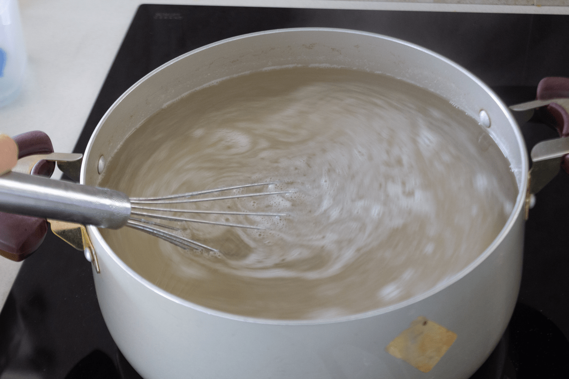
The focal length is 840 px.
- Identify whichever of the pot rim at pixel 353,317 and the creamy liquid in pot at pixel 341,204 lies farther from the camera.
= creamy liquid in pot
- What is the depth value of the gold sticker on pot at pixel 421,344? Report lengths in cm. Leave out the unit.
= 41.2
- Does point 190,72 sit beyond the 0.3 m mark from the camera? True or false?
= true
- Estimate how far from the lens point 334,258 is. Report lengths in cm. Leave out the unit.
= 50.3
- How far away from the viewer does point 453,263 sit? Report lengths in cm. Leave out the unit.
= 49.5
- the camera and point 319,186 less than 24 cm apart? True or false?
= false
